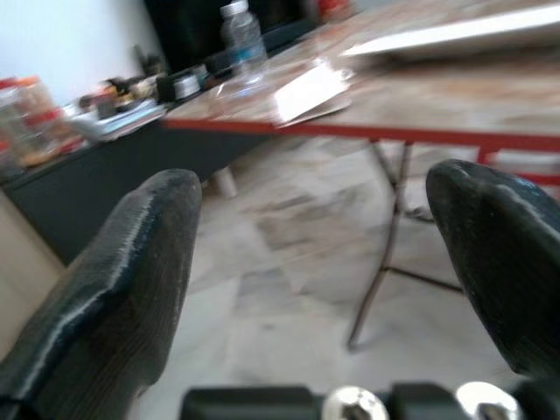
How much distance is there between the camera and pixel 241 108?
52.2 cm

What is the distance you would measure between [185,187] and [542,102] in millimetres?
363

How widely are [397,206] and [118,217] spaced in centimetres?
92.2

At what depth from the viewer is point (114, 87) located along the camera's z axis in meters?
1.22

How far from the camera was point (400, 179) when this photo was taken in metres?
0.90

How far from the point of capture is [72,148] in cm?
112.4

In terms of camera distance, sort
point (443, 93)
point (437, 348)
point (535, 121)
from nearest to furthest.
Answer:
point (535, 121)
point (443, 93)
point (437, 348)

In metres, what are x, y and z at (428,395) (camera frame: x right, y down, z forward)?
(0.022, 0.028, 0.053)

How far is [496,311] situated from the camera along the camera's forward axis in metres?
0.07

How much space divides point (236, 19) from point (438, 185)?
636 millimetres

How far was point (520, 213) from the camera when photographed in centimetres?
6.5

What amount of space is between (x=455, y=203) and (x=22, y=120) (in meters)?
1.31

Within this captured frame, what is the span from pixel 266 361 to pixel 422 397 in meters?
0.99

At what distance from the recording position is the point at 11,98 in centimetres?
102.7

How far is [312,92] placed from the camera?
1.469 ft

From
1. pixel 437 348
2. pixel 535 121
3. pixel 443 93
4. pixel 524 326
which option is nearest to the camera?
pixel 524 326

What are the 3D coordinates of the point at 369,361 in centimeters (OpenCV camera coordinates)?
(22.7, 39.2, 89.4)

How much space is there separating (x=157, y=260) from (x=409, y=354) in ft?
3.15

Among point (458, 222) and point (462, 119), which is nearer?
point (458, 222)

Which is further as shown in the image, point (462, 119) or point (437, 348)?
point (437, 348)

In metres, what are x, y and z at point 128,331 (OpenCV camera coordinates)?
(-0.027, 0.022, 0.061)

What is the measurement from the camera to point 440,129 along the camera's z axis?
33.7cm

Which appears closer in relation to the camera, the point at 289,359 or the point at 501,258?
the point at 501,258
